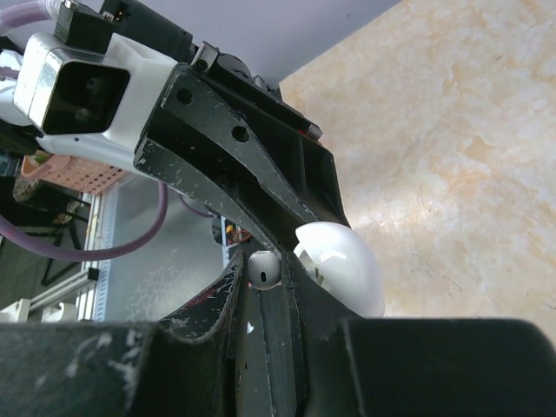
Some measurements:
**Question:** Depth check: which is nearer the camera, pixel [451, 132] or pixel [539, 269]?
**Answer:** Pixel [539, 269]

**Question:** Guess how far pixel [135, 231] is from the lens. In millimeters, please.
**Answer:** 768 mm

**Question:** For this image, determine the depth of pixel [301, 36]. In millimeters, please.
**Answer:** 666 mm

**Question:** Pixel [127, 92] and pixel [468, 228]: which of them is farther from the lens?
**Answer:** Pixel [468, 228]

